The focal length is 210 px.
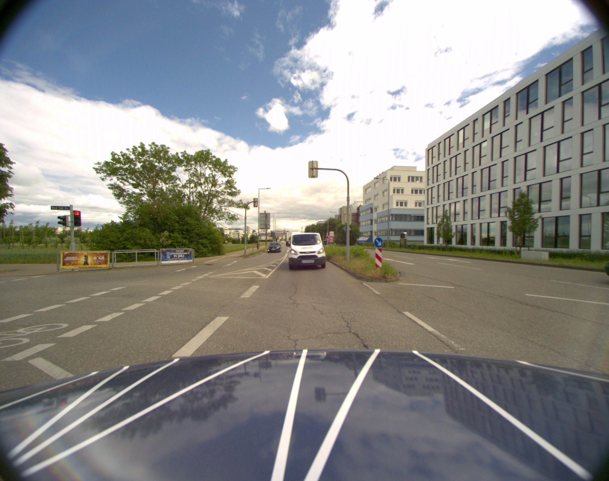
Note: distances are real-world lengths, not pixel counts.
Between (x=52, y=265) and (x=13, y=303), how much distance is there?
1455 centimetres

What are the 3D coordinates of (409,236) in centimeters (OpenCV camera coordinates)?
(2618, -162, 5370)

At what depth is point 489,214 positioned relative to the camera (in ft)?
87.7

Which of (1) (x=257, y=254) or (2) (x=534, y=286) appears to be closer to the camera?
(2) (x=534, y=286)

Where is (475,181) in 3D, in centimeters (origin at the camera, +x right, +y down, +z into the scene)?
(2338, -840, 2942)

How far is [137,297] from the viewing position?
6.73 metres

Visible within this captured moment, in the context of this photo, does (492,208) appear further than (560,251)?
Yes

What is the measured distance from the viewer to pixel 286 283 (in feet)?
27.5

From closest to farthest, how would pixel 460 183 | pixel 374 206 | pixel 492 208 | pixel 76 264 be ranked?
1. pixel 76 264
2. pixel 492 208
3. pixel 460 183
4. pixel 374 206

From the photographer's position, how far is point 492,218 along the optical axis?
26.4m

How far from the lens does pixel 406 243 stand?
4429cm

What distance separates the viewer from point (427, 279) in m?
8.53

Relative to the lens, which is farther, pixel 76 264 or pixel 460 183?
pixel 460 183

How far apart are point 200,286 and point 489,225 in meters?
33.1

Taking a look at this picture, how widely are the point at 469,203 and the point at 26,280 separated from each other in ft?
136

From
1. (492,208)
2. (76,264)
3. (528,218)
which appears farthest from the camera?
(492,208)

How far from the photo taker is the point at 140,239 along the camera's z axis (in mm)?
18327

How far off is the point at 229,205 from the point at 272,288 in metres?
24.3

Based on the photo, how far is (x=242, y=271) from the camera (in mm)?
11838

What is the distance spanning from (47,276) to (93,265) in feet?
5.71

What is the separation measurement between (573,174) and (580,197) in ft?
6.92

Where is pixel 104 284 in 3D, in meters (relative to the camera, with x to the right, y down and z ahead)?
(-8.33, 1.71, 8.86)

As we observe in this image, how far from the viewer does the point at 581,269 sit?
908 centimetres
